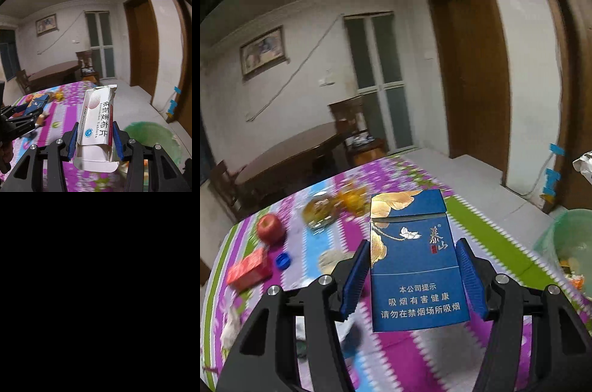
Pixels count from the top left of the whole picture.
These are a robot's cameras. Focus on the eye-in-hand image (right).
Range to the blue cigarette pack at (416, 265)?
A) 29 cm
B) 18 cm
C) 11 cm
C) 11 cm
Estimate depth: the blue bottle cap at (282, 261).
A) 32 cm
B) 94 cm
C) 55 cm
A) 32 cm
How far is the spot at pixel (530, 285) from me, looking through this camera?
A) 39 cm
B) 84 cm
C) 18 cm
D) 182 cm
C) 18 cm
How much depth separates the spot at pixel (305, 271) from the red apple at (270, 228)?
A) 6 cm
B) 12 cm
A) 6 cm
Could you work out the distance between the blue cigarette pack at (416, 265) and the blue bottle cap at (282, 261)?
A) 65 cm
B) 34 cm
B) 34 cm
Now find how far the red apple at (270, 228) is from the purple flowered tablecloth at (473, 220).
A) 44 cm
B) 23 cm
A) 44 cm
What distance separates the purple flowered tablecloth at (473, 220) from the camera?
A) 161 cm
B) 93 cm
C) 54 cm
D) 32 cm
D) 32 cm
